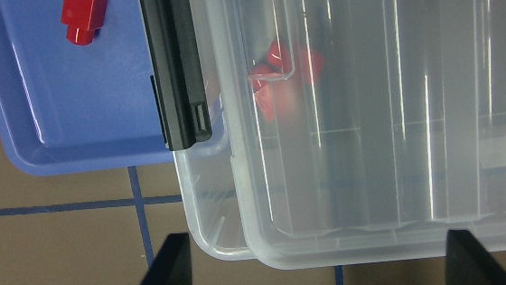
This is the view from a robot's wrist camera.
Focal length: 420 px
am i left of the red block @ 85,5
nope

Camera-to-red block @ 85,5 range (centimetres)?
42.2

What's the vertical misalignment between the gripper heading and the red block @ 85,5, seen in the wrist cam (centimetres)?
up by 11.1

